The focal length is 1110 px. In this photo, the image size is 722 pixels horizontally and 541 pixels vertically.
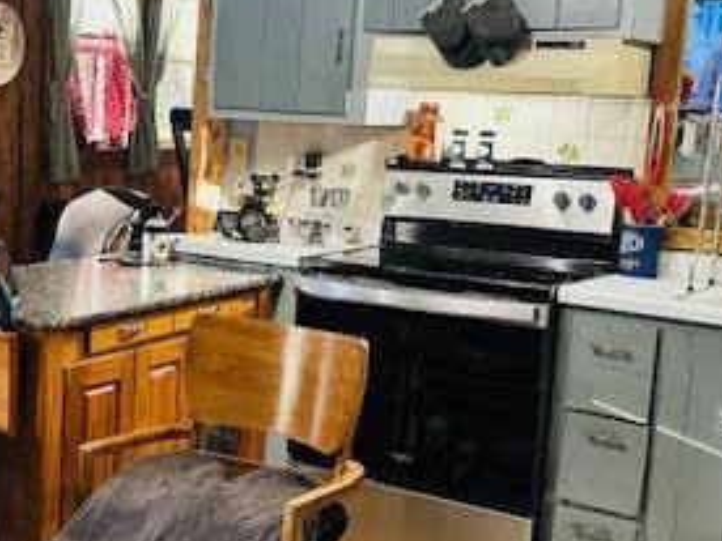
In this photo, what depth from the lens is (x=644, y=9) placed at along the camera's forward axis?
3.40 m

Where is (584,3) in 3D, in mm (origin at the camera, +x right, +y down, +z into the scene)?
(643, -781, 3360)

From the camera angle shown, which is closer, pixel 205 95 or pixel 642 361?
pixel 642 361

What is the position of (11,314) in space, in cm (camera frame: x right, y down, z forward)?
(-85, 11, 261)

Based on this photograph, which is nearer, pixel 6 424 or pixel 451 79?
pixel 6 424

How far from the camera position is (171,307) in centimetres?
302

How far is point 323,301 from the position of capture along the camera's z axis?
3.49 m

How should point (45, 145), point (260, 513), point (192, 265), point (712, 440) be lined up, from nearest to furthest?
1. point (260, 513)
2. point (712, 440)
3. point (192, 265)
4. point (45, 145)

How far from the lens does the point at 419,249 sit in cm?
377

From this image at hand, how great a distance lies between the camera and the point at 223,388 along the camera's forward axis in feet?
8.64

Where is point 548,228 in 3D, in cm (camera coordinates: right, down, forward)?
(58, -13, 360)

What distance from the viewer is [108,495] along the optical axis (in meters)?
2.39

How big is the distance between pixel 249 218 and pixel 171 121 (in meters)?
2.60

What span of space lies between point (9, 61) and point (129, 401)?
2656 mm

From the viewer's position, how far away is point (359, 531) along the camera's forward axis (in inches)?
136

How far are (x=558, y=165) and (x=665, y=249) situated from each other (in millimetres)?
417

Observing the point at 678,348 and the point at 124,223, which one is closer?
the point at 678,348

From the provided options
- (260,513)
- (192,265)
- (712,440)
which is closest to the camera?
(260,513)

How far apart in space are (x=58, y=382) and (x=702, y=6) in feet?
7.58

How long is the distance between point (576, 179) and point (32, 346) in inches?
70.4

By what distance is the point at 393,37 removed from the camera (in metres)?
3.66

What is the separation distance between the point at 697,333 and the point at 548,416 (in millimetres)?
465

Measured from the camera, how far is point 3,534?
287 cm
